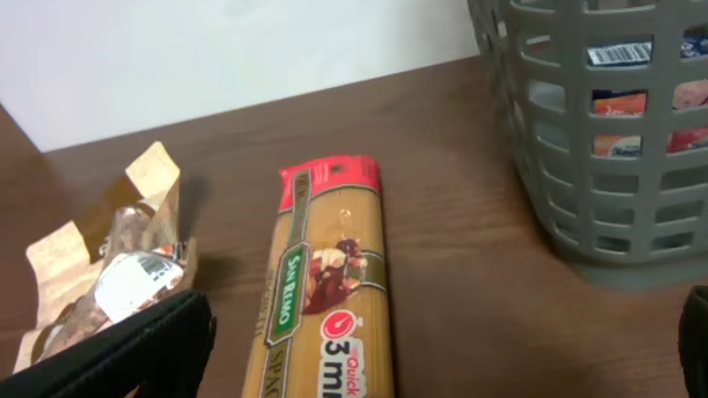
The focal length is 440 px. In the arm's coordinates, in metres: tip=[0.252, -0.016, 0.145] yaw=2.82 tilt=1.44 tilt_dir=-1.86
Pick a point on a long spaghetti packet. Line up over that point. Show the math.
Long spaghetti packet: at (322, 358)
Going straight down, the gripper lands: below the image
Offset right in the image ≈ -0.077 m
Offset up in the image ≈ 0.072 m
Image right, in the arm's axes = (cos(yaw), sin(yaw)) = (cos(2.82), sin(2.82)) = (-0.949, 0.316)
Image up, in the arm's axes = (-sin(yaw), cos(yaw)) = (-0.316, -0.949)
Move = offset right * image right + offset up * image up = -0.077 * (-0.949, 0.316) + 0.072 * (-0.316, -0.949) = (0.050, -0.093) m
Target = tip + move = (0.252, -0.016) + (0.050, -0.093) = (0.302, -0.109) m
Length of the move = sqrt(0.050^2 + (-0.093)^2) = 0.106 m
Lined up already (within 0.02 m)? 0.106 >= 0.02, so no
